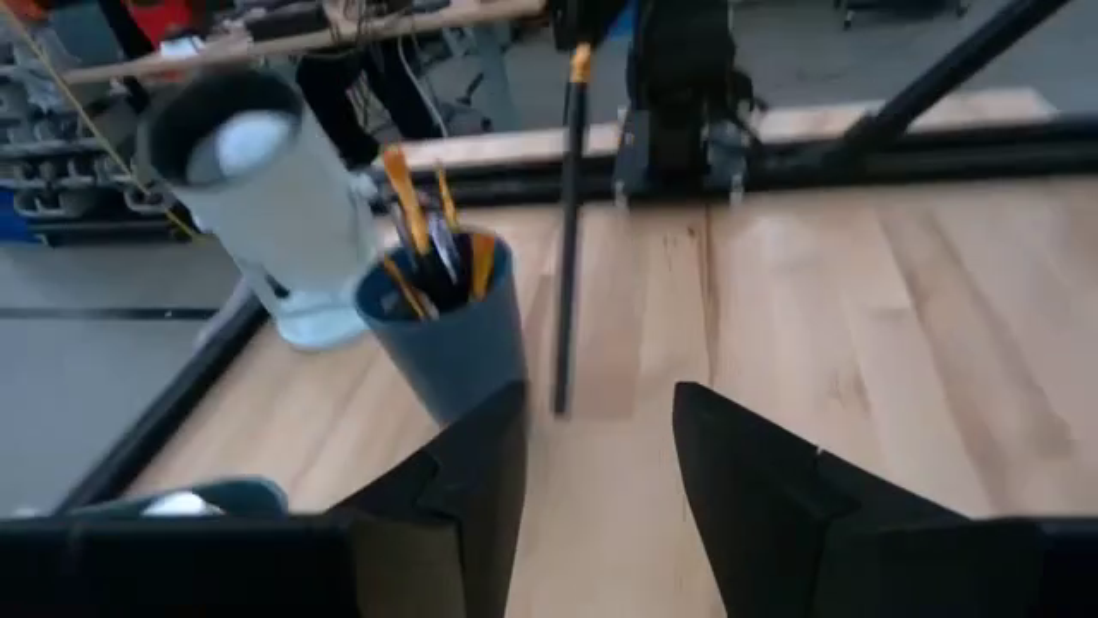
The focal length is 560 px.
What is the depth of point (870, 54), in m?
2.79
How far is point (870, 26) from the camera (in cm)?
306.1
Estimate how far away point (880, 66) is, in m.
2.66
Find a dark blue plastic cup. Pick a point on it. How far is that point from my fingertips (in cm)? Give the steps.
Where the fingertips would meet: pixel (605, 411), depth ≈ 11.0 cm
Dark blue plastic cup: pixel (455, 352), depth ≈ 28.1 cm
Forward = object depth - fingertip depth = 28.1 - 11.0 = 17.1 cm
Right of the fingertips ≈ -6.0 cm
Down from the fingertips ≈ 0.1 cm
Distance = √(forward² + right² + down²) = √(17.1² + (-6.0)² + 0.1²) = 18.1 cm
